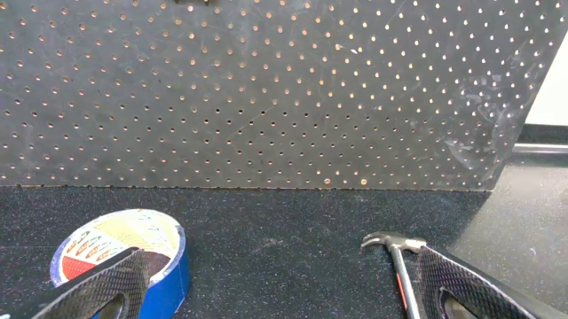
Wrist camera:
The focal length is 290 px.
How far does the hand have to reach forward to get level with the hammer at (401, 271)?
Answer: 0.119 meters
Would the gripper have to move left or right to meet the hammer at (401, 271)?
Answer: right
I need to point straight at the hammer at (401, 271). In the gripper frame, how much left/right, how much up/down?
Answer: right by 0.109 meters / down by 0.146 meters
